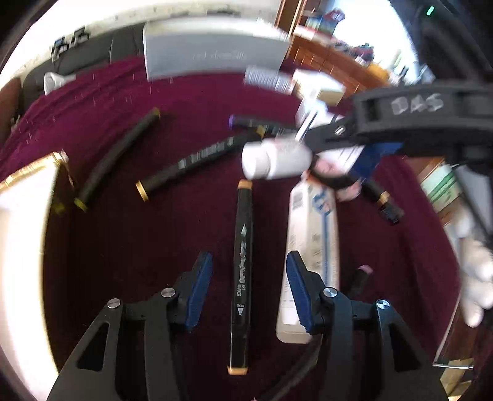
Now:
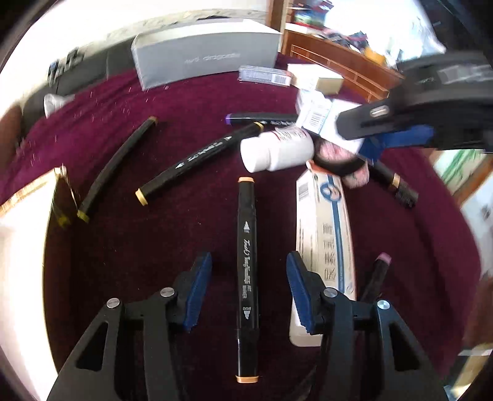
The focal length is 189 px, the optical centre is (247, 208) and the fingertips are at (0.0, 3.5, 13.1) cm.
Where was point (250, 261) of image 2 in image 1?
[246, 262]
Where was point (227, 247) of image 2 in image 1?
[224, 249]
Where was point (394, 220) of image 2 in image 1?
[378, 234]
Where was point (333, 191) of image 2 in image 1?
[325, 203]
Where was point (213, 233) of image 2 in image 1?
[212, 234]
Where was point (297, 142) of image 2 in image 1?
[296, 152]
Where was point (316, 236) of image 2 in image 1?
[306, 244]
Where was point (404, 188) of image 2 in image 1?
[391, 205]
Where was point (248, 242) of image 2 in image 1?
[245, 245]
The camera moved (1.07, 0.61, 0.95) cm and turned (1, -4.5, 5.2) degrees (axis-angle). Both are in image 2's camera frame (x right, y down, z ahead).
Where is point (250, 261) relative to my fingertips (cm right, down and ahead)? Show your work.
In image 1: (246, 262)
Lens distortion: small
Corrected for the turn = (246, 262) rotated by (-1, 4.5, -5.2) degrees = (266, 265)
Parallax in x = 266 − 250 = 16 px
Pixels from centre = 266 − 247 = 19 px
Depth = (focal length × move right − pixels from centre × move ahead) ÷ parallax = (189 × 1.07 − 19 × 0.95) ÷ 16 = (202.23 − 18.05) ÷ 16 = 184.18 ÷ 16 = 11.5 cm
Right of the camera = (x − centre x) × depth ÷ focal length = (250 − 247) × 11.5 ÷ 189 = 0.2 cm
Down from the camera = (y − centre y) × depth ÷ focal length = (261 − 208) × 11.5 ÷ 189 = 3.2 cm
From the fingertips = (right, down, depth) − fingertips = (0.2, 3.2, 11.5) − (0.0, 3.5, 13.1) = (0.2, -0.3, -1.6) cm
Would the fingertips close on that exact spot? yes
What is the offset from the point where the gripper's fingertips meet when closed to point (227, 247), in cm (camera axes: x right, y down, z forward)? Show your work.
In image 1: (224, 249)
Lens distortion: small
Corrected for the turn = (224, 249) rotated by (-1, 4.5, -5.2) degrees = (243, 253)
Parallax in x = 243 − 227 = 16 px
Pixels from centre = 243 − 247 = -4 px
Depth = (focal length × move right − pixels from centre × move ahead) ÷ parallax = (189 × 1.07 − (-4) × 0.95) ÷ 16 = (202.23 − (-3.8)) ÷ 16 = 206.03 ÷ 16 = 12.9 cm
Right of the camera = (x − centre x) × depth ÷ focal length = (227 − 247) × 12.9 ÷ 189 = -1.4 cm
Down from the camera = (y − centre y) × depth ÷ focal length = (247 − 208) × 12.9 ÷ 189 = 2.7 cm
From the fingertips = (right, down, depth) − fingertips = (-1.4, 2.7, 12.9) − (0.0, 3.5, 13.1) = (-1.4, -0.8, -0.2) cm
Would the fingertips close on that exact spot? yes
